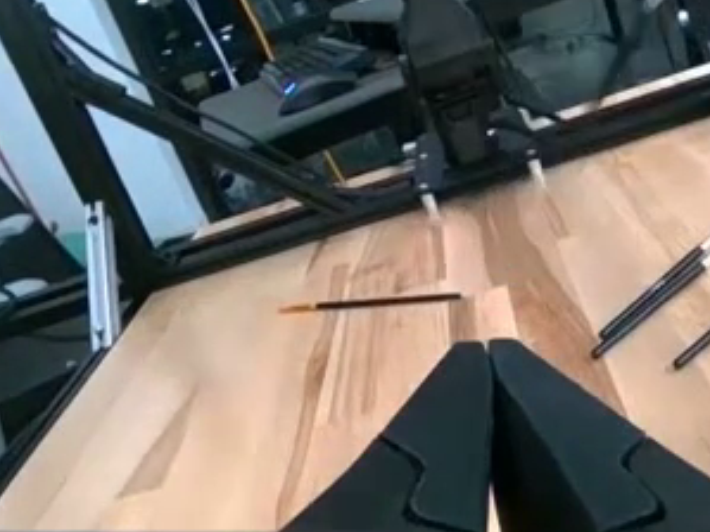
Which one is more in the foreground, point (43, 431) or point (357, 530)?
Point (357, 530).
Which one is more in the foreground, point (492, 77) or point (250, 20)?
Point (492, 77).
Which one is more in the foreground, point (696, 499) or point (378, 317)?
Point (696, 499).
